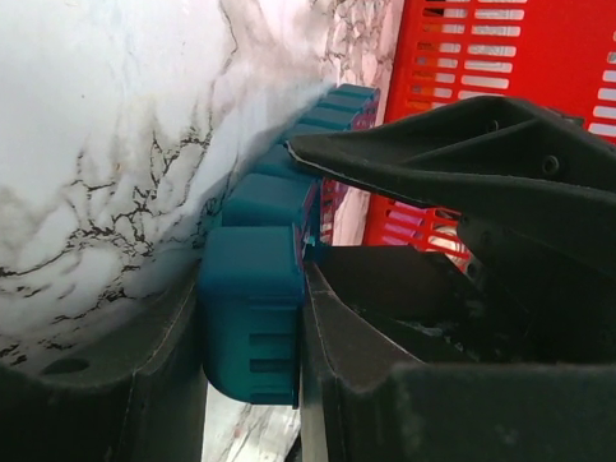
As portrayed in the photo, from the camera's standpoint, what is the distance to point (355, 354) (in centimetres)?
8.2

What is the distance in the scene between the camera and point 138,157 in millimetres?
105

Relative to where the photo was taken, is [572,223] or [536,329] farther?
[536,329]

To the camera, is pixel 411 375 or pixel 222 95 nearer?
pixel 411 375

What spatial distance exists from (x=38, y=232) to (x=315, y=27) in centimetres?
16.9

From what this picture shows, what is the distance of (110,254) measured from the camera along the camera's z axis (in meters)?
0.10

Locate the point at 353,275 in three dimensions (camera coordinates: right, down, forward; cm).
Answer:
(1.6, 1.5, 18.0)

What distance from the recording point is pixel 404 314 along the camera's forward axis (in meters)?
0.17

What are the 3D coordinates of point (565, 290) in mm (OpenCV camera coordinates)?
(80, 18, 162)

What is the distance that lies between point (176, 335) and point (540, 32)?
48.5cm

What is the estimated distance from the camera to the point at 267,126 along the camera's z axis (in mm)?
182

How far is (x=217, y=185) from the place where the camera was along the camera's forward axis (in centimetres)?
15.0

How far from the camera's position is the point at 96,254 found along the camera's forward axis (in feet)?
0.32

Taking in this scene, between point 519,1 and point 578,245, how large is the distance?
16.49 inches

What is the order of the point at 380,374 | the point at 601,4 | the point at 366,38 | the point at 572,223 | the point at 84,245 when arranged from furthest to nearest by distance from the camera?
the point at 601,4
the point at 366,38
the point at 572,223
the point at 84,245
the point at 380,374

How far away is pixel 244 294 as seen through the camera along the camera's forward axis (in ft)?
0.35

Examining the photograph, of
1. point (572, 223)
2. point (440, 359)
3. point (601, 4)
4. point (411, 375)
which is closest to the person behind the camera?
point (411, 375)

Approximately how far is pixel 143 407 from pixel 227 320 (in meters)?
0.04

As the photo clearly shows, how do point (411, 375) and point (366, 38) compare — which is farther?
point (366, 38)

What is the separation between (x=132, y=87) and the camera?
0.10m

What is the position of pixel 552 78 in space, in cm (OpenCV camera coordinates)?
(22.5, -14.0, 46.6)

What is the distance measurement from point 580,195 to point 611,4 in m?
0.41

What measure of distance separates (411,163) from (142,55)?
0.293 feet
